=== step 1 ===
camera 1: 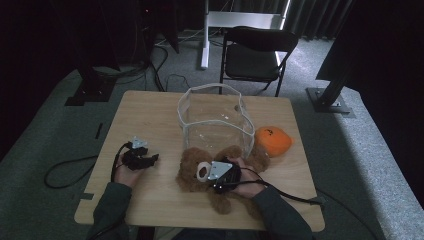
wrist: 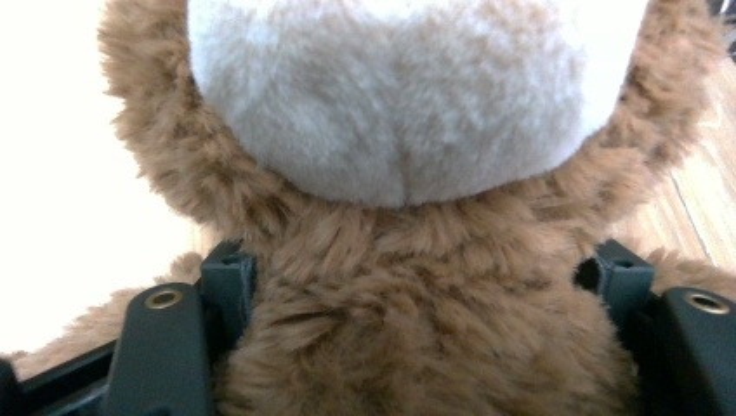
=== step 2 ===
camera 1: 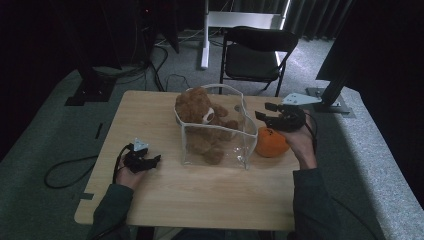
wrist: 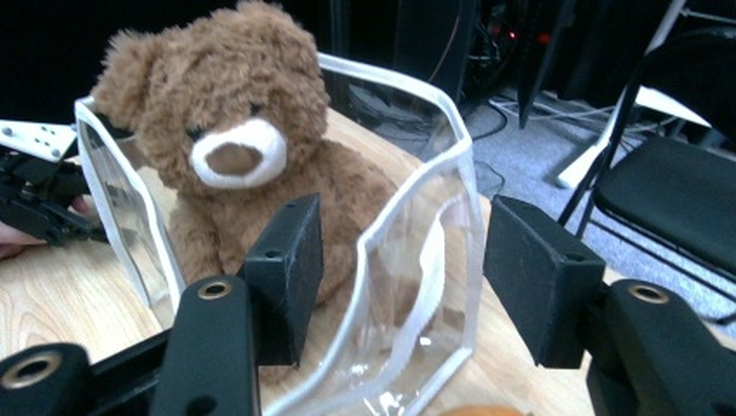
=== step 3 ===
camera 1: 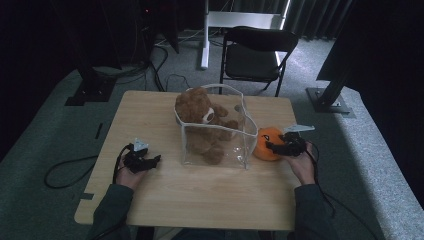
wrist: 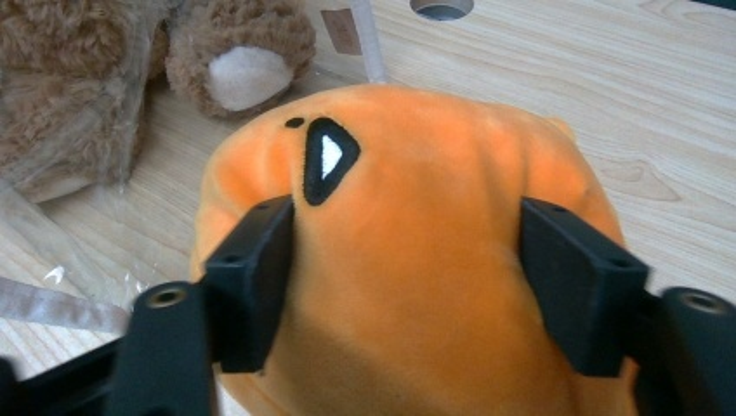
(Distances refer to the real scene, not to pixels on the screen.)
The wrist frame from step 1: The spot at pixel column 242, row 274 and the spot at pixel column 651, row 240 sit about twenty-five centimetres from each other.
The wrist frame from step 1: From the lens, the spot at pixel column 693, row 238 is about twenty-four centimetres away.
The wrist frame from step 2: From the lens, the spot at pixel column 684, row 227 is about seventy centimetres away.
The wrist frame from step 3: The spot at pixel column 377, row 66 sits twenty-three centimetres from the camera.
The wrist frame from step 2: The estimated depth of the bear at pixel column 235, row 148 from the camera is twenty-three centimetres.
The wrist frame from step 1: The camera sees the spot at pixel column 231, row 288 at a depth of seven centimetres.
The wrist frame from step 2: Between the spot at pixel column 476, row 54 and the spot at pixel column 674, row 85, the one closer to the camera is the spot at pixel column 674, row 85.
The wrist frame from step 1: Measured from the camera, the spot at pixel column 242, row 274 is seven centimetres away.
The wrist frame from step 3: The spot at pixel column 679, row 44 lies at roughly twenty-five centimetres from the camera.
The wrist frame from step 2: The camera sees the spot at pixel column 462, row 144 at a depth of twenty centimetres.
